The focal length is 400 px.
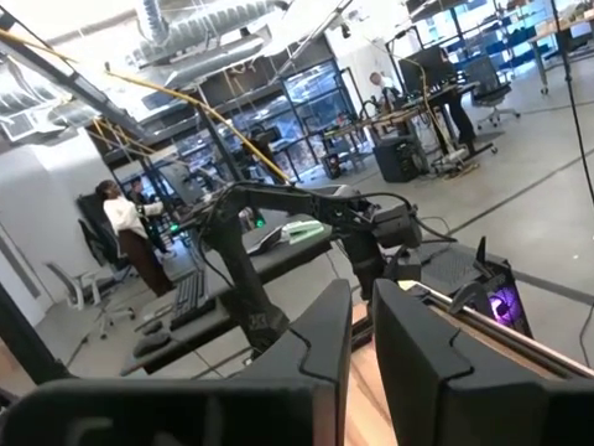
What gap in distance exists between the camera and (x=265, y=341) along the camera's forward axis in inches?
32.77

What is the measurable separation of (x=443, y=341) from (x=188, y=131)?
5831 millimetres

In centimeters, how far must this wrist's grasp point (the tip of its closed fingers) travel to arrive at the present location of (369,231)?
57.8

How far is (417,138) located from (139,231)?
3576 millimetres

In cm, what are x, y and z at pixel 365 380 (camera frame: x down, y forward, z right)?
(31.8, 79.4, 14.0)

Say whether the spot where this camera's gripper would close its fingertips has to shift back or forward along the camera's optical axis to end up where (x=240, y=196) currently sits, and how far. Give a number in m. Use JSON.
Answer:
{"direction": "forward", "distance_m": 0.625}

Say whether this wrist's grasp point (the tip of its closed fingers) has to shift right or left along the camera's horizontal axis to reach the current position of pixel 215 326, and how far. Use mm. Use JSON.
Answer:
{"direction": "left", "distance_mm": 266}

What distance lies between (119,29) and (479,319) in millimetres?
4506

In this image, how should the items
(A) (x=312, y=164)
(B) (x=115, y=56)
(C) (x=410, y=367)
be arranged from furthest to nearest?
1. (A) (x=312, y=164)
2. (B) (x=115, y=56)
3. (C) (x=410, y=367)

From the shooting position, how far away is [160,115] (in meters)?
5.664

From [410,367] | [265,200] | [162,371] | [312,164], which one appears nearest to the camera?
[410,367]

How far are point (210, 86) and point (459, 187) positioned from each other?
145.99 inches

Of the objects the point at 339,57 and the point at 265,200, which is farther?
the point at 339,57

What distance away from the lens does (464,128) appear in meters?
5.015

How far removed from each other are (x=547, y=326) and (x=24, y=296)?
5.925 m

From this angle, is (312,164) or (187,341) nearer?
(187,341)

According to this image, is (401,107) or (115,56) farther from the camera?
(401,107)

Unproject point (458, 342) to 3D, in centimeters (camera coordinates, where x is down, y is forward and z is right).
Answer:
(2.1, 6.7, 2.8)

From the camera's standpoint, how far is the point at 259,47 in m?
5.616

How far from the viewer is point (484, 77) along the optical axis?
496.0cm

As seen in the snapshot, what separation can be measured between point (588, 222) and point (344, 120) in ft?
12.452

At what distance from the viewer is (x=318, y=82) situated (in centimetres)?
576.0

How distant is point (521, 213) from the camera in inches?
124.89

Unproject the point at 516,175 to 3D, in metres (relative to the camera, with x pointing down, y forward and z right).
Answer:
(-0.490, 3.930, 2.255)

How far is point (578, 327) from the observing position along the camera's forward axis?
181.5cm

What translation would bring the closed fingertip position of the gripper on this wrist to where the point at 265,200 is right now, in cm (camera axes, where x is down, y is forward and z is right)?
(-6.0, 61.3, -7.4)

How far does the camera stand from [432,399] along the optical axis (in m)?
0.064
